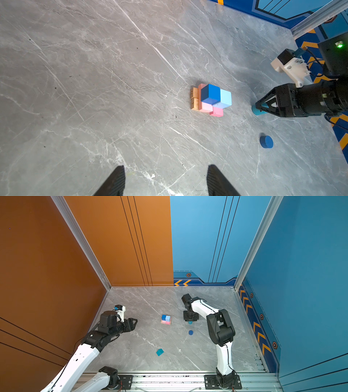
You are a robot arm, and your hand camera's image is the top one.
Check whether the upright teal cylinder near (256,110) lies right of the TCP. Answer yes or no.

yes

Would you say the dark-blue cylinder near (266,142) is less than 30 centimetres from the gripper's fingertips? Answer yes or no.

no

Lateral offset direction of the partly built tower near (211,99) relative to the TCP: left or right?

right

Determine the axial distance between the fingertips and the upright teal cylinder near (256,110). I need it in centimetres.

27.1 centimetres

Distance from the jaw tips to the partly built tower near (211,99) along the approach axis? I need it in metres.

0.197 metres

